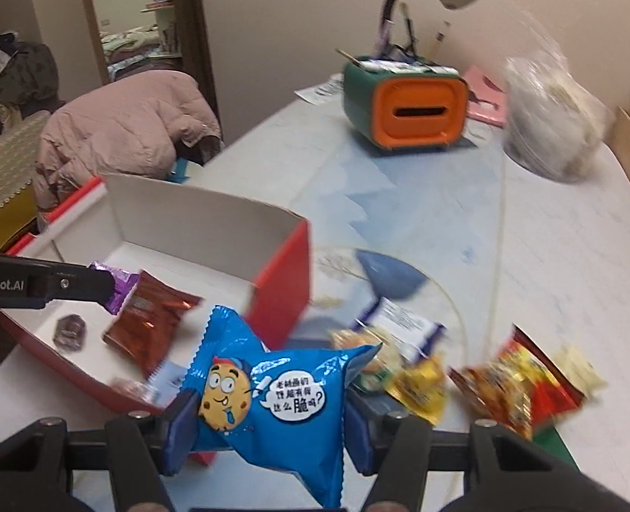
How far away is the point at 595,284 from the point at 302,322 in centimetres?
40.1

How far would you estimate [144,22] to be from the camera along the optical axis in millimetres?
3509

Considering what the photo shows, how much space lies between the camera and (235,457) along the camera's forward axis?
0.300 meters

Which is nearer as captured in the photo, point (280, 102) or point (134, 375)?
point (134, 375)

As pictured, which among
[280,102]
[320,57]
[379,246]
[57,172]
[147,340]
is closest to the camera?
[147,340]

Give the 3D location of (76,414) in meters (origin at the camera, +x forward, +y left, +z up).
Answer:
(0.317, 0.227, -0.148)

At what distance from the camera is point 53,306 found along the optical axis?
0.413m

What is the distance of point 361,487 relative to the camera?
11.01 inches

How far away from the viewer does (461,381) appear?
324mm

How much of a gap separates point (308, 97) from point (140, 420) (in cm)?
88.9

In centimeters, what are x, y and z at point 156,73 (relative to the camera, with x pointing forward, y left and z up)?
(104.1, 44.5, 54.9)

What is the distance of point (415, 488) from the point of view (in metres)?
0.061

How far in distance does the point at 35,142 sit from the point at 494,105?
5.981 ft

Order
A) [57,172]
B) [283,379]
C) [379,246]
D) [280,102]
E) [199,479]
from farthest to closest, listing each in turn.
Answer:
1. [280,102]
2. [57,172]
3. [379,246]
4. [199,479]
5. [283,379]

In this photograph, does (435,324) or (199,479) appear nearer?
(199,479)

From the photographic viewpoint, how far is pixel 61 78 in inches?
63.82

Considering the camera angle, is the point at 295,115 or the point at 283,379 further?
the point at 295,115

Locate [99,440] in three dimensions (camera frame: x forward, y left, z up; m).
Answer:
(0.078, 0.050, -0.043)

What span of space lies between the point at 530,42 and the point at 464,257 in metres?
0.753

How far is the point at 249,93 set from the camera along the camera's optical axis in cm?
128.9

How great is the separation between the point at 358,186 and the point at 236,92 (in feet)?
2.980

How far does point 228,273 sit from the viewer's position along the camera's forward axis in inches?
17.99

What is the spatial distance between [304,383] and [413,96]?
0.594 meters
